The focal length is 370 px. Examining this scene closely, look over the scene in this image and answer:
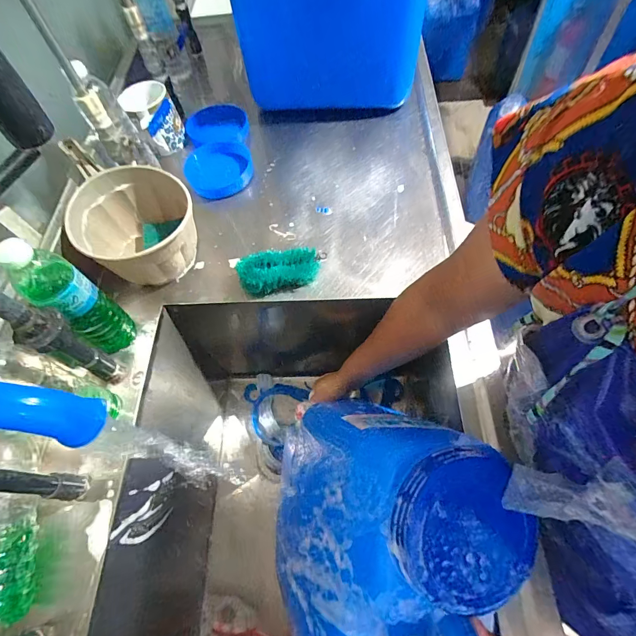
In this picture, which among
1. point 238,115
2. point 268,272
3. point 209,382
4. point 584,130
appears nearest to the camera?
point 584,130

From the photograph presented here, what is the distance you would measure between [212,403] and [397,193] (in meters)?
0.61

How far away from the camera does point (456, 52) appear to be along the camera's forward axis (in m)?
2.23

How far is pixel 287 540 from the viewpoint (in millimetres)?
506

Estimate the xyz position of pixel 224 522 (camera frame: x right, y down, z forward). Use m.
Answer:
(-0.197, 0.430, 0.768)

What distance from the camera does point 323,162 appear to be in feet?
2.26

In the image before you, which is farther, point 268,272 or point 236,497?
point 236,497

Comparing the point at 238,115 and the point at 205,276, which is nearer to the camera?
the point at 205,276

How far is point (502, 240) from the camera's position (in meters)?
0.27

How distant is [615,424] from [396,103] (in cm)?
71.9

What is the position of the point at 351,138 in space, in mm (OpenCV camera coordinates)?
(66, -353, 720)

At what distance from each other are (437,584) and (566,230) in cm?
26.8

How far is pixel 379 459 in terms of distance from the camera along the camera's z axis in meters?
0.32

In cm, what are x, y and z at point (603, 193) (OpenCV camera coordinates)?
(14.8, -6.5, 19.0)

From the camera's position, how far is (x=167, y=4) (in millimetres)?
756

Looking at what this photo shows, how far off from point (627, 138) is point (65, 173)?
2.569 feet

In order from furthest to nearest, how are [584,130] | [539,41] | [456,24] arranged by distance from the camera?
[456,24]
[539,41]
[584,130]

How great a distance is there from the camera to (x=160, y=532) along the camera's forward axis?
0.72m

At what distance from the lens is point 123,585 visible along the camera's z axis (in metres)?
0.66

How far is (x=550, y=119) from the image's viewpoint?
0.21m

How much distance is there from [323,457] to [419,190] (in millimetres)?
474

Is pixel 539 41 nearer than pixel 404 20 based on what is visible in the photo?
No

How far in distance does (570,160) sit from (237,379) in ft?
2.57
